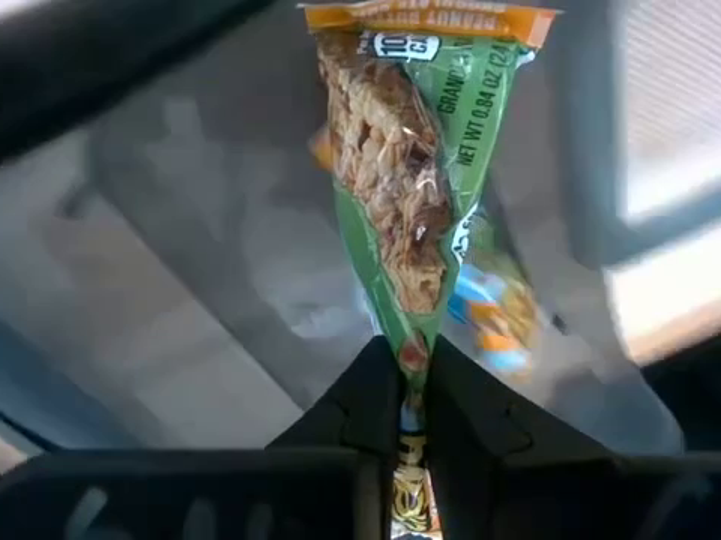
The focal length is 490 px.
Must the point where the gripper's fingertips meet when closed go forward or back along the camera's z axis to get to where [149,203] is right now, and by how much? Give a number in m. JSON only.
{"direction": "forward", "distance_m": 0.060}

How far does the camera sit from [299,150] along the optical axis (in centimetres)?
17.2

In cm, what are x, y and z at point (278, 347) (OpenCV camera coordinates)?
(-3.7, 3.5, 22.2)

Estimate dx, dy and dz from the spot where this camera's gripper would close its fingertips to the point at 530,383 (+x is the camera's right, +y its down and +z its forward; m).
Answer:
(0.090, 0.047, 0.178)

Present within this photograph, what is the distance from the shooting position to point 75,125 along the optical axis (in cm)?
15.0

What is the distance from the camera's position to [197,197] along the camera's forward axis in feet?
0.57

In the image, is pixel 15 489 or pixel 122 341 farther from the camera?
pixel 122 341

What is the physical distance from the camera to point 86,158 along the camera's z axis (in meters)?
0.16

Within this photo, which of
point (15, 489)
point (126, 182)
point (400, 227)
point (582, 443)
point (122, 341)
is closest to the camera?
point (15, 489)

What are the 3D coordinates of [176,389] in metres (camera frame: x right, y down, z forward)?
(-0.083, 0.054, 0.219)

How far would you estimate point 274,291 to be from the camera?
204 mm

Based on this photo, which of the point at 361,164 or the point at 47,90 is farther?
the point at 47,90

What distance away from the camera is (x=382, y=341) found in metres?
0.10

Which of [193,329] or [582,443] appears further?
[193,329]

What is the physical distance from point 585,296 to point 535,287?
35 mm

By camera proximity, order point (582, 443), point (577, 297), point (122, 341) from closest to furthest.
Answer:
point (582, 443)
point (122, 341)
point (577, 297)

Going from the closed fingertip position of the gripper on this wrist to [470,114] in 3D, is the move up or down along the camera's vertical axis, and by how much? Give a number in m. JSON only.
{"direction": "up", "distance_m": 0.048}

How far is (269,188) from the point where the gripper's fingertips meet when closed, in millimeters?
95

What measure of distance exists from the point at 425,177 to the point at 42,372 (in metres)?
0.19

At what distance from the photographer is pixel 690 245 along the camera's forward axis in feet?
0.84

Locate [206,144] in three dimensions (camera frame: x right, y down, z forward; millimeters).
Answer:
(-51, -42, 163)

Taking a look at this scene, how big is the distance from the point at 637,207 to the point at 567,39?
0.10m

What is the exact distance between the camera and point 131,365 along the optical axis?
205 millimetres

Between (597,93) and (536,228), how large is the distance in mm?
61

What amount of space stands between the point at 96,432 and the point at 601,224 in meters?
0.26

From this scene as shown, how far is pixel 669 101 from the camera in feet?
0.66
